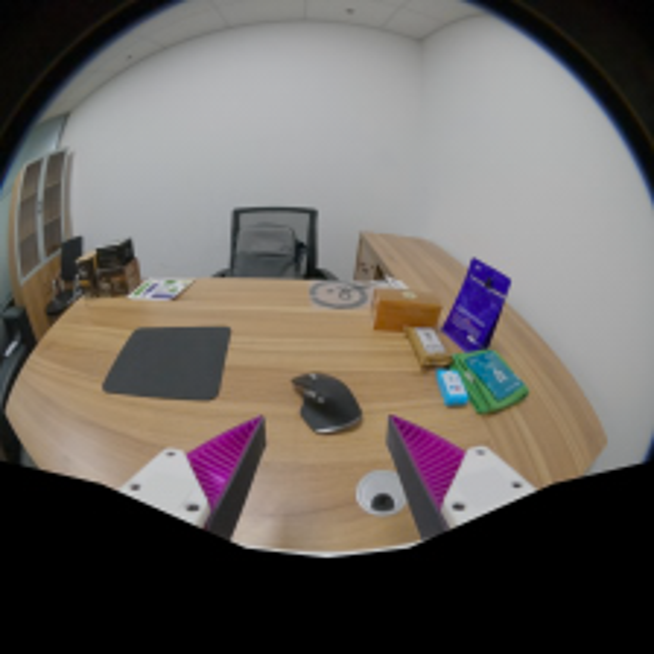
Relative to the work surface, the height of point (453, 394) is 2.1 cm.
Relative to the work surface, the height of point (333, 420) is 1.6 cm.
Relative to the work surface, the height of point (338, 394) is 3.2 cm.
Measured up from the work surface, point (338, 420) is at 1.7 cm.
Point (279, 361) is 0.0 cm above the work surface.
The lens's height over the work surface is 31.5 cm.
